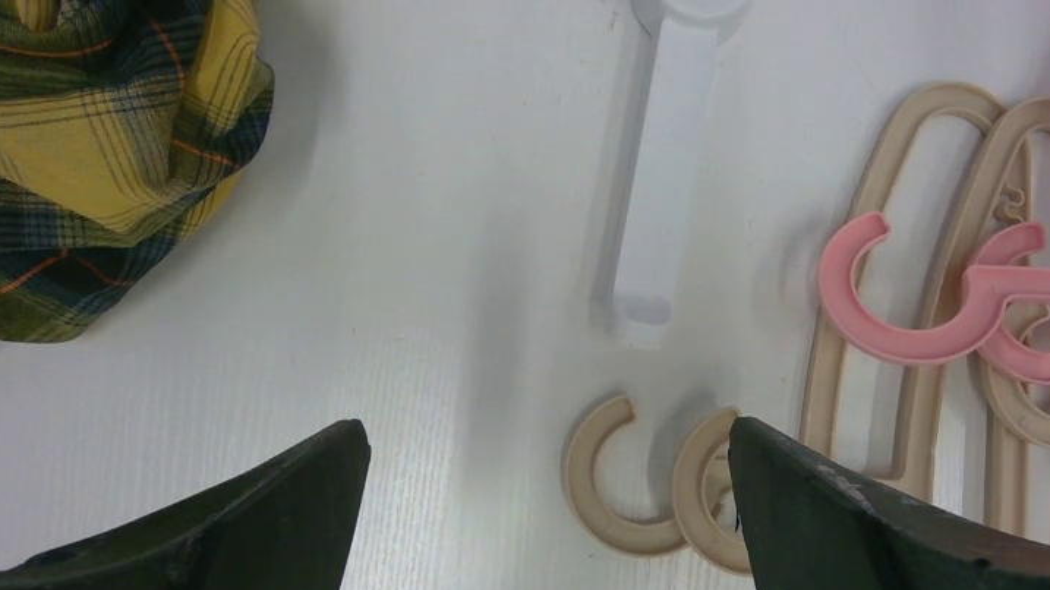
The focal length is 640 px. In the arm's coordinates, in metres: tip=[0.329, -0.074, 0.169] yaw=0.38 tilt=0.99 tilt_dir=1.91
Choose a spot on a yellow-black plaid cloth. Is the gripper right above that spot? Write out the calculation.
Yellow-black plaid cloth: at (98, 98)
Spot straight below the gripper: (529, 427)
Gap right in the image ≈ -0.146 m
Gap up in the image ≈ 0.109 m
Image right, in the arm's axes = (cos(yaw), sin(yaw)) = (cos(0.38), sin(0.38)) = (0.929, 0.371)
Image up, in the arm's axes = (-sin(yaw), cos(yaw)) = (-0.371, 0.929)
Move = gap right × image right + gap up × image up = -0.146 × (0.929, 0.371) + 0.109 × (-0.371, 0.929) = (-0.176, 0.047) m
New position = tip + move = (0.329, -0.074) + (-0.176, 0.047) = (0.153, -0.027) m
Length of the move = √((-0.176)² + 0.047²) = 0.182 m
Lined up (within 0.02 m)? 0.182 ≥ 0.02, so no
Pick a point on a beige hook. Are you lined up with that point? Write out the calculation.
Beige hook: at (702, 472)
Spot straight below the gripper: (529, 427)
Gap right in the image ≈ 0.083 m
Gap up in the image ≈ -0.022 m
Image right, in the arm's axes = (cos(yaw), sin(yaw)) = (cos(0.38), sin(0.38)) = (0.929, 0.371)
Image up, in the arm's axes = (-sin(yaw), cos(yaw)) = (-0.371, 0.929)
Move = gap right × image right + gap up × image up = 0.083 × (0.929, 0.371) + (-0.022) × (-0.371, 0.929) = (0.085, 0.010) m
New position = tip + move = (0.329, -0.074) + (0.085, 0.010) = (0.414, -0.064) m
Length of the move = √(0.085² + 0.010²) = 0.086 m
Lined up (within 0.02 m)? 0.086 ≥ 0.02, so no
